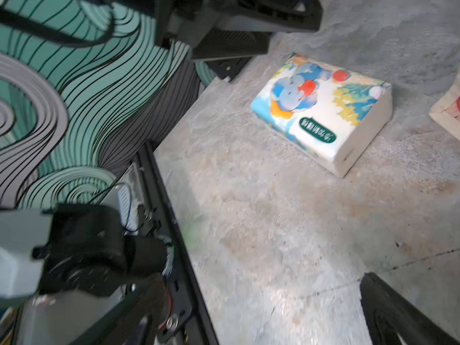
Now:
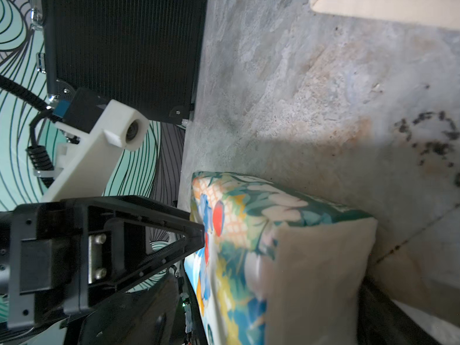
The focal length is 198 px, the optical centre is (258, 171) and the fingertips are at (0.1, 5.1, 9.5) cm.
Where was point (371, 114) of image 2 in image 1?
[456, 182]
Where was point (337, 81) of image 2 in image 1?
[438, 153]
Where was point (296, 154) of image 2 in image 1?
[386, 177]
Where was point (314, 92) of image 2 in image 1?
[416, 149]
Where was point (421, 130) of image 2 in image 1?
out of view
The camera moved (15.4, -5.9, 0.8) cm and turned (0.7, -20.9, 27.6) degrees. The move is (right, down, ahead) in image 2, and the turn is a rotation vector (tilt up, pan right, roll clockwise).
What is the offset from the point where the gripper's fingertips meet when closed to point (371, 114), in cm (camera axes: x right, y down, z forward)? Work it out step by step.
Match in image 1: (456, 182)
Lens distortion: small
Corrected for the turn = (456, 182) rotated by (-0.7, 20.9, -27.6) degrees = (659, 10)
Shift in x = 659 - 371 = 288 px
Pixels from centre = 659 - 258 = 401 px
Depth = (focal length * move right - pixels from centre * move ahead) / shift = (198 * 15.4 - 401 * 0.8) / 288 = (3049.2 - 320.8) / 288 = 2728.4 / 288 = 9.5 cm
Right of the camera = (x - centre x) * depth / focal length = (371 - 258) * 9.5 / 198 = 5.4 cm
Down from the camera = (y - centre y) * depth / focal length = (114 - 171) * 9.5 / 198 = -2.7 cm
From the fingertips = (right, down, depth) - fingertips = (5.4, -2.7, 9.5) - (0.1, 5.1, 9.5) = (5.3, -7.8, 0.0) cm
Between the fingers? no
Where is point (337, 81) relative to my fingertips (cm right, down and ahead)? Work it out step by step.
Match in image 1: (438, 153)
Lens distortion: small
Corrected for the turn = (438, 153) rotated by (-0.7, 20.9, -27.6) degrees = (586, -6)
Shift in x = 586 - 337 = 249 px
Pixels from centre = 586 - 258 = 328 px
Depth = (focal length * move right - pixels from centre * move ahead) / shift = (198 * 15.4 - 328 * 0.8) / 249 = (3049.2 - 262.4) / 249 = 2786.8 / 249 = 11.2 cm
Right of the camera: about 4.5 cm
Down from the camera: about -4.8 cm
From the fingertips = (right, down, depth) - fingertips = (4.5, -4.8, 11.2) - (0.1, 5.1, 9.5) = (4.4, -9.9, 1.7) cm
Between the fingers? no
